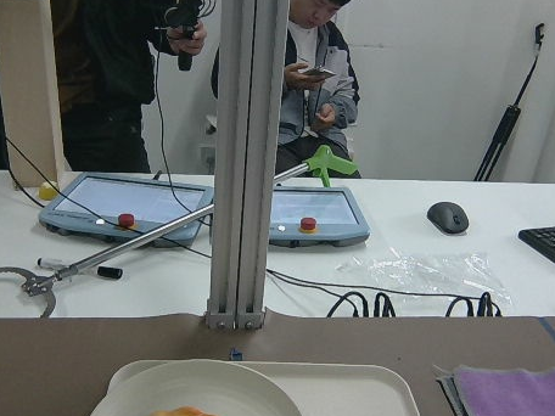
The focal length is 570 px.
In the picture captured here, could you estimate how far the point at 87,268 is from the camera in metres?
0.911

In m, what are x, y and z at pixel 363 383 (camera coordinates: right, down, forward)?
(0.092, 0.188, 0.606)

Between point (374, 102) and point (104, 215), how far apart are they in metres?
1.828

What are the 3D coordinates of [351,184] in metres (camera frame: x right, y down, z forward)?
(0.177, -0.057, 1.365)

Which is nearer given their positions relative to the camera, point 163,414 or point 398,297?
point 163,414

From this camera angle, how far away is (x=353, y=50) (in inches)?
98.98

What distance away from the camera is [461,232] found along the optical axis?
1178 millimetres

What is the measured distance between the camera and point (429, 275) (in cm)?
101.0

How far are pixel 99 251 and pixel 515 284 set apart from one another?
0.742m

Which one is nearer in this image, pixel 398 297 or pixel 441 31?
pixel 398 297

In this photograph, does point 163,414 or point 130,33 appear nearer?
point 163,414

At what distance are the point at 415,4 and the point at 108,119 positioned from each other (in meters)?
1.573

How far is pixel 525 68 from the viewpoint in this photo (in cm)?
265.2

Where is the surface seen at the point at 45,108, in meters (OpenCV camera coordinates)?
(-0.474, -0.203, 1.151)

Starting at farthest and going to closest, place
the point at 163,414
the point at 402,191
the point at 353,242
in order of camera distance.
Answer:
the point at 402,191
the point at 353,242
the point at 163,414

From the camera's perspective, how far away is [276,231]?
41.36 inches

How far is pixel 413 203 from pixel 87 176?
72.3 centimetres

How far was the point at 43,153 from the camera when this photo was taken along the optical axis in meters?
1.182

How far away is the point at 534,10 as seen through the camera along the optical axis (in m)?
2.545

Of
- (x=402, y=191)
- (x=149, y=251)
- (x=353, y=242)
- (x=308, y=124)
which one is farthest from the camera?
(x=308, y=124)

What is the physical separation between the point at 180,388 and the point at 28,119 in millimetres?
809

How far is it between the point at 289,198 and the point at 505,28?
6.127 feet

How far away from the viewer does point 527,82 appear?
2.624m
